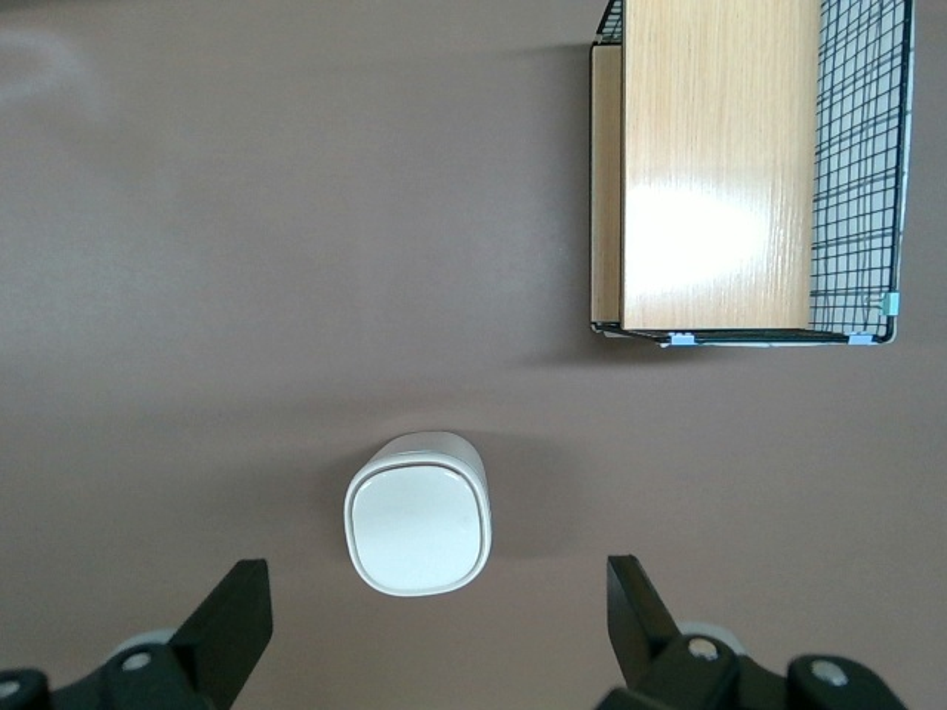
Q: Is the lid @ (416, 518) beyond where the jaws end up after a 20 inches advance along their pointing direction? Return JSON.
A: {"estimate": false}
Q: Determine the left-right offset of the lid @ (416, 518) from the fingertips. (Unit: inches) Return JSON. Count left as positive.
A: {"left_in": 2.0}
